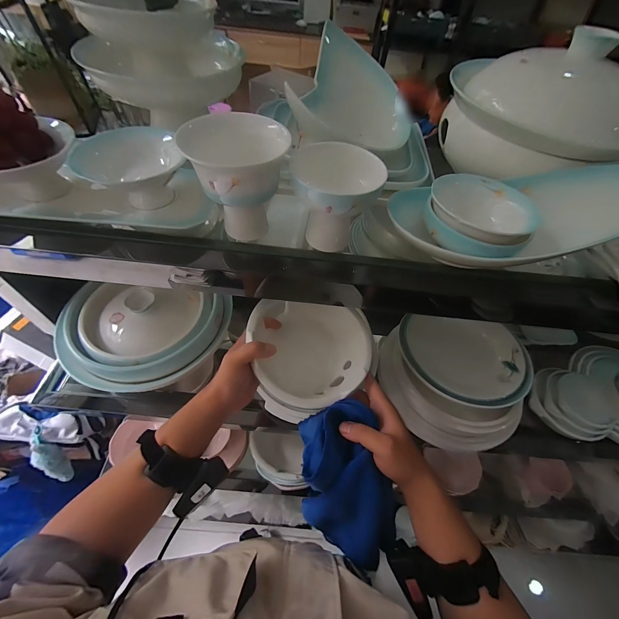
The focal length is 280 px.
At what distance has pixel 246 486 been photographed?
1.210m

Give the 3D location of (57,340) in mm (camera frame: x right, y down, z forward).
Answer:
(-469, 58, 525)

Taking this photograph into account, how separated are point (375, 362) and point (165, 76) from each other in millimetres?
611

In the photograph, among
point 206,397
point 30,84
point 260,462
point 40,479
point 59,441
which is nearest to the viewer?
point 206,397

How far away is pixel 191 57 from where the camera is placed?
401mm

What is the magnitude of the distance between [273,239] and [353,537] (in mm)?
492

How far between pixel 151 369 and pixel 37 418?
0.666 meters

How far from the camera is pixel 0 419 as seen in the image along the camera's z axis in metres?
0.847

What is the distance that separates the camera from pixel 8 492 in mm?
962

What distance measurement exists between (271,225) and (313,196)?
26.4cm

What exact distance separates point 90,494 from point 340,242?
1.344 feet

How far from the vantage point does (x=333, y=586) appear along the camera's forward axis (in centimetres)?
28.4

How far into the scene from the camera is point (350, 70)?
17.76 inches

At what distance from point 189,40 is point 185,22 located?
0.017 meters

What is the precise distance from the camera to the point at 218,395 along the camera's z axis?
35.6cm

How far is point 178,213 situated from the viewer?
393mm

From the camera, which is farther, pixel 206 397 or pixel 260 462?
pixel 260 462

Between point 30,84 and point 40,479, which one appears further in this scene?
point 40,479

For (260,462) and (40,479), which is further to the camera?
(40,479)

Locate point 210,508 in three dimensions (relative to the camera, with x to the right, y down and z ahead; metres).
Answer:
(-0.348, 0.699, 0.990)

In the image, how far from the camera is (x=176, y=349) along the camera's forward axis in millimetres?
539

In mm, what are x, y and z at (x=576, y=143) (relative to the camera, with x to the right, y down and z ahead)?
(397, -247, 420)

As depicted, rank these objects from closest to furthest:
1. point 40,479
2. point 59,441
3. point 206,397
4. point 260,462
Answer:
1. point 206,397
2. point 260,462
3. point 59,441
4. point 40,479
